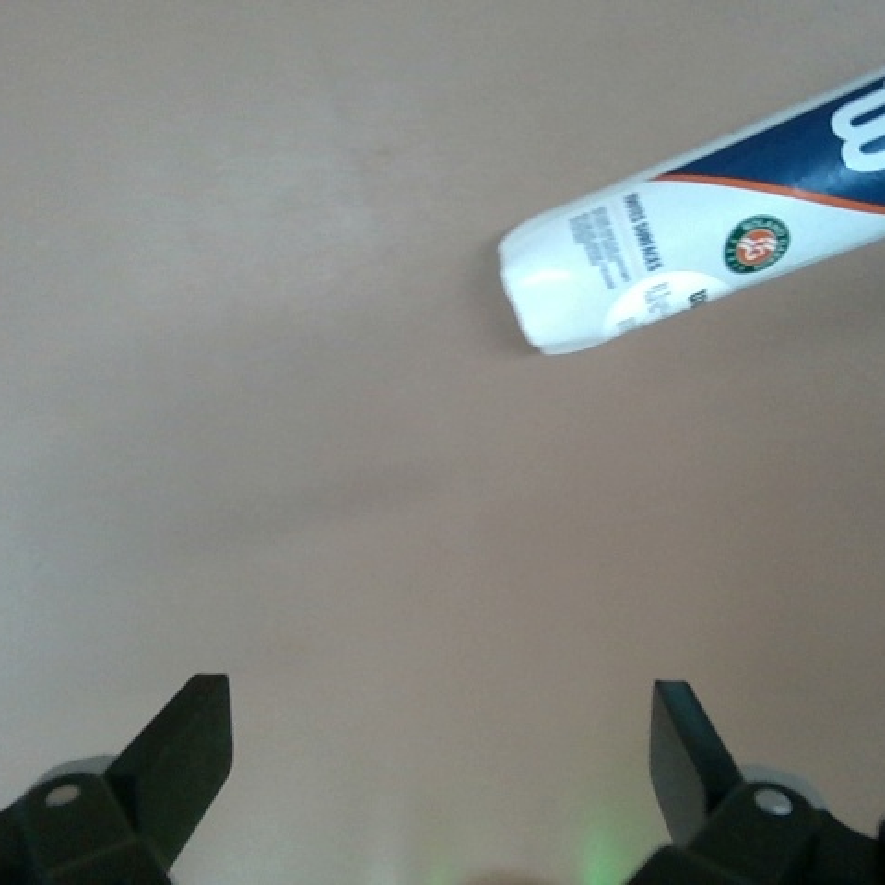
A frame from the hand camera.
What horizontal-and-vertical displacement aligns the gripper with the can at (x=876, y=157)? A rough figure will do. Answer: 17 centimetres to the right and 17 centimetres up
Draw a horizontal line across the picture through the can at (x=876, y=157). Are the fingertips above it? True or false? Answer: false
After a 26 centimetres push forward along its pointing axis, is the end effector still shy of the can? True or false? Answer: false
